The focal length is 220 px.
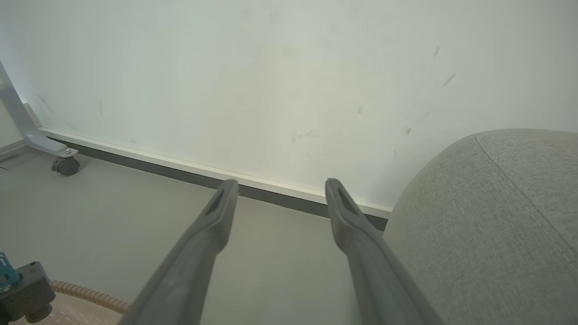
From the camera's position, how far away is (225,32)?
1.289 ft

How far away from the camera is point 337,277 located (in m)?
0.429

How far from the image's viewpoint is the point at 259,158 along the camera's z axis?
0.518m

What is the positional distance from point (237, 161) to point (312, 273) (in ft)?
1.020

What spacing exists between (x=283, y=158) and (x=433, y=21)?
13.68 inches

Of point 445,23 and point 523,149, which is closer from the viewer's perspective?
point 523,149

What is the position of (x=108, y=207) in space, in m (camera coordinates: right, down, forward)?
(-0.461, 0.072, 0.542)

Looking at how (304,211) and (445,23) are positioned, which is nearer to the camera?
(445,23)

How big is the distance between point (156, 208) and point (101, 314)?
334 millimetres

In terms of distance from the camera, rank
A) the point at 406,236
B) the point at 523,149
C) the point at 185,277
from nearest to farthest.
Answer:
the point at 185,277 → the point at 523,149 → the point at 406,236

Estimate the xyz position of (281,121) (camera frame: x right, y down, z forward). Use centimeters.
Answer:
(-1.5, -12.2, 45.2)

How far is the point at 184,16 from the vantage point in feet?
1.308

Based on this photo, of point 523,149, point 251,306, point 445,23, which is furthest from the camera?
point 251,306

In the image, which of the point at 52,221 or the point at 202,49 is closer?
the point at 202,49

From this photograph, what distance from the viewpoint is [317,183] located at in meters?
0.505

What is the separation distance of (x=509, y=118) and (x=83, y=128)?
3.458 feet

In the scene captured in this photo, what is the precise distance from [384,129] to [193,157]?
470 millimetres

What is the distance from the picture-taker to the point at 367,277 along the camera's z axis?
64 millimetres

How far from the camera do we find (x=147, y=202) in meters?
0.565

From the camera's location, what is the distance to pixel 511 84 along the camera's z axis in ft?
1.007

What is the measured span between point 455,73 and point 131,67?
2.142 feet

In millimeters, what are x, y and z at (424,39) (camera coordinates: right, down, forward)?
(204, -211, 314)

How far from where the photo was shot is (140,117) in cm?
56.1
